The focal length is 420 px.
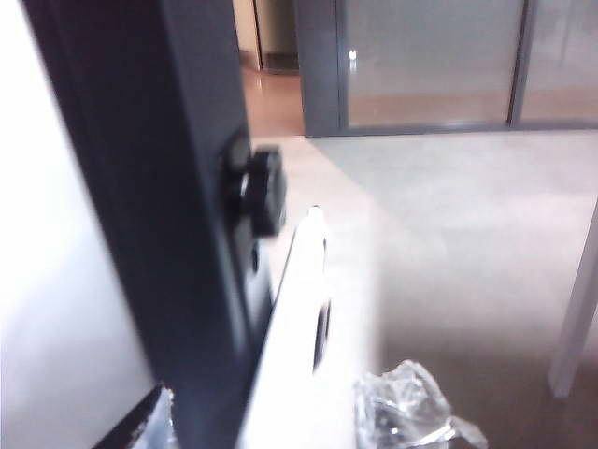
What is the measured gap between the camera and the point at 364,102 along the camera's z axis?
2435 millimetres

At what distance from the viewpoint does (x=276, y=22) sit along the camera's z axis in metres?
2.935

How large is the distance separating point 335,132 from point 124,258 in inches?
97.94

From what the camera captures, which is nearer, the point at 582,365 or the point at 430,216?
the point at 582,365

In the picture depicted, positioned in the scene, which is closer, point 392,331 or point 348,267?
point 392,331

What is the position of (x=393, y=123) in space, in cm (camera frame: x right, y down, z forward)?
(52.3, -57.9, 248.4)

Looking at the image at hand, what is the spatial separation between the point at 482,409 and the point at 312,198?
3.805 ft

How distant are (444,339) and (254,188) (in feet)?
3.961

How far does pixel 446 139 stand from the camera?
2.480 meters

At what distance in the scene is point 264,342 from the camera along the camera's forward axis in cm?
12.3

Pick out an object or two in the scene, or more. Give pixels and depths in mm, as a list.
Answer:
- marker pen (302, 310): 130 mm

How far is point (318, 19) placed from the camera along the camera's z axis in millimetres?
2235

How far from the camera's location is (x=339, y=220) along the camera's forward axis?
177.2cm

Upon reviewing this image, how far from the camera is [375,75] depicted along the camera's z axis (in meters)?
2.358

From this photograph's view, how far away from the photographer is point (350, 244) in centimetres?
161.4

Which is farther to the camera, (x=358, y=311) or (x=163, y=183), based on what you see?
(x=358, y=311)

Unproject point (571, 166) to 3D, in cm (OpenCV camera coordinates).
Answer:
(130.4, -27.9, 208.5)

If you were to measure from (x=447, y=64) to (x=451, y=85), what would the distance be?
0.120 metres
